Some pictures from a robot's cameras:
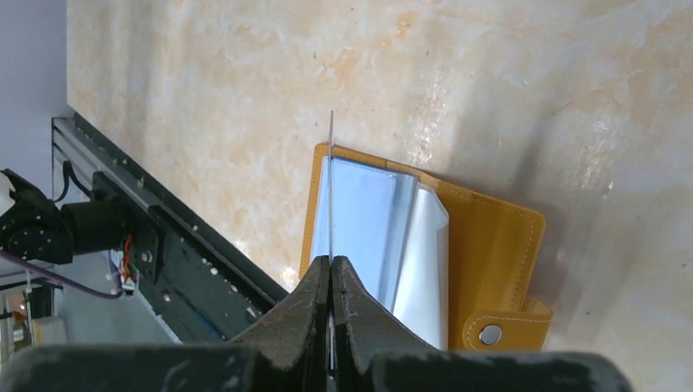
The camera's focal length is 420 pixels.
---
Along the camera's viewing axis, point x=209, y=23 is 36 centimeters out.
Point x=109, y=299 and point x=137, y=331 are 8 centimeters apart.
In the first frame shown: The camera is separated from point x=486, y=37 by 21 centimeters.
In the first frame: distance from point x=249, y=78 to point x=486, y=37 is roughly 19 centimeters
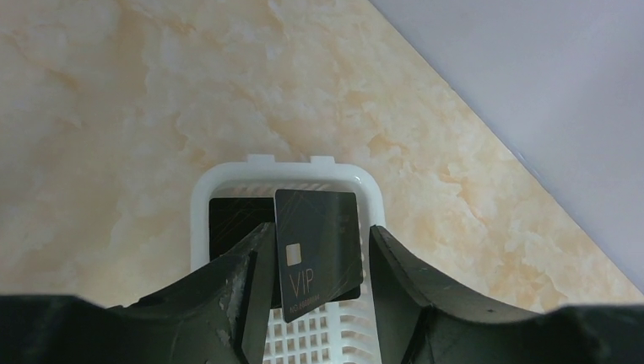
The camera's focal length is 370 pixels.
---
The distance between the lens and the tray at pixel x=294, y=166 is 20 centimeters.
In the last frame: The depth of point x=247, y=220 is 20 centimeters.
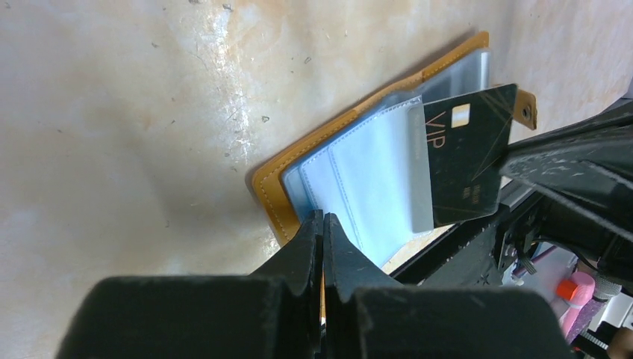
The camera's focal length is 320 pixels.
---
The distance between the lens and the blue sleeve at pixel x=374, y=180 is 16 centimeters.
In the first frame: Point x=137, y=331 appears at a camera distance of 53 centimeters.
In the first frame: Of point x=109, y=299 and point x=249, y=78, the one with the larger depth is point x=109, y=299.
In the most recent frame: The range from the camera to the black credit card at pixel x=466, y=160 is 17 centimeters.
